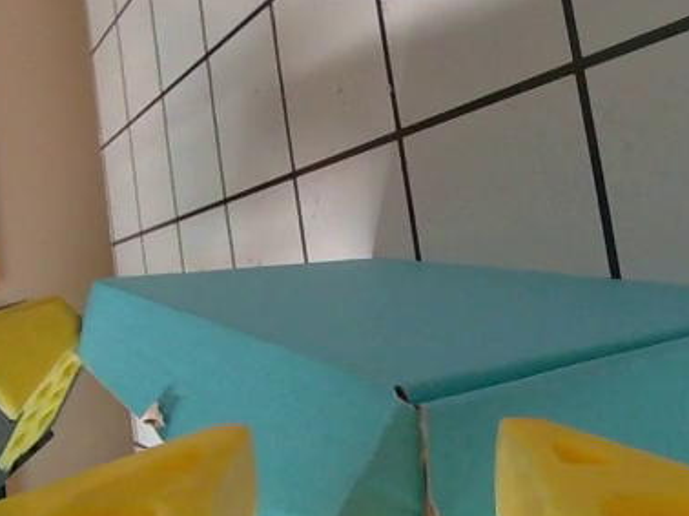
[request] Looking at the gripper, is the box seen at (467, 350) off to its left or its right?
[reply] Right, as far as I can tell.
[request] Along the line the hand is pointing, how far ahead of the fingertips does the box seen at (467, 350) lie, in cm? A rough figure will do.
[reply] Looks like 4 centimetres.
